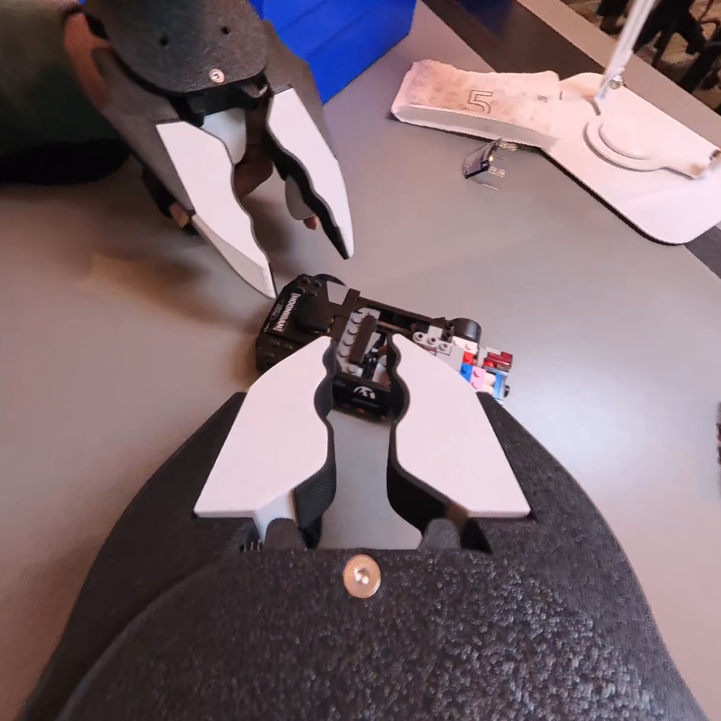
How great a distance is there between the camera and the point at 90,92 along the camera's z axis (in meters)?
0.177

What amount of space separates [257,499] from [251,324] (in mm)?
172

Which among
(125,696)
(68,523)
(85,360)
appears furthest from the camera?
(85,360)

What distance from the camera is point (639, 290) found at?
0.246 meters

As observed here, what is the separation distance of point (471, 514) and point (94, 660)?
0.210ft

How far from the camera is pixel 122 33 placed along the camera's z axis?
0.134 metres

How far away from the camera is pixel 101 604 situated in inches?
1.97

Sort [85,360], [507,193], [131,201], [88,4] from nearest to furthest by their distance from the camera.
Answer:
[88,4] < [85,360] < [131,201] < [507,193]

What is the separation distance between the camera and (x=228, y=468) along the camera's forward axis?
72mm

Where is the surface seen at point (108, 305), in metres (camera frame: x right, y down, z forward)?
(-0.177, -0.038, 0.219)

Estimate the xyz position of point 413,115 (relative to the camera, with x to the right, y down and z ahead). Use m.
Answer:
(0.053, -0.247, 0.311)

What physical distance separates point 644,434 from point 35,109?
458 mm

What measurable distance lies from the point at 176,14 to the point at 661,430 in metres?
0.353

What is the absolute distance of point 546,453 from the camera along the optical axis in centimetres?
7.5

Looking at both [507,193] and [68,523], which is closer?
[68,523]

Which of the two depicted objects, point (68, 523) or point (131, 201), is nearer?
point (68, 523)

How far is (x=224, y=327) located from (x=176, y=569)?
0.603ft

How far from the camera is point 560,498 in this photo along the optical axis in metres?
0.065

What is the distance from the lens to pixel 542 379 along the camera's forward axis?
21.2 cm

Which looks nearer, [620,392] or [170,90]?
[170,90]

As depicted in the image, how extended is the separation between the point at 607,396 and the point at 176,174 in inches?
11.31

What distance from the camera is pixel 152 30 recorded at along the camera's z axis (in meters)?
0.139

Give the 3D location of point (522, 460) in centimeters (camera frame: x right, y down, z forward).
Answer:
(3.9, 2.4, 7.3)
